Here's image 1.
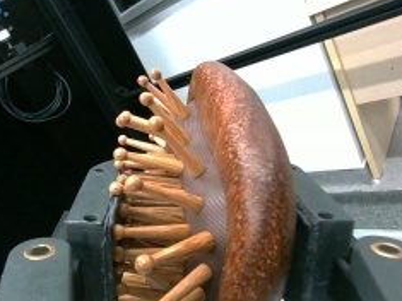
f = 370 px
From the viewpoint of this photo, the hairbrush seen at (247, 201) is 0.07 m away.
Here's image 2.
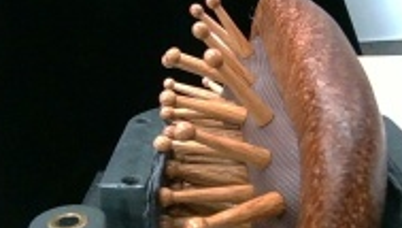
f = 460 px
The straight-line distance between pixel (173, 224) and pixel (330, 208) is 0.03 m.
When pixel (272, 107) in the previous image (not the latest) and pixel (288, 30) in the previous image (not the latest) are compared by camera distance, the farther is pixel (272, 107) in the previous image (not the latest).
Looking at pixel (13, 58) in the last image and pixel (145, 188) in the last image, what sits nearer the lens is pixel (145, 188) in the last image.
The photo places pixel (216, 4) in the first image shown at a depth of 1.33 m.
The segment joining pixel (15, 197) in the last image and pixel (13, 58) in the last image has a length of 0.38 m.
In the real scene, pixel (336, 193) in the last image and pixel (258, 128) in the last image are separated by 0.03 m, point to point.
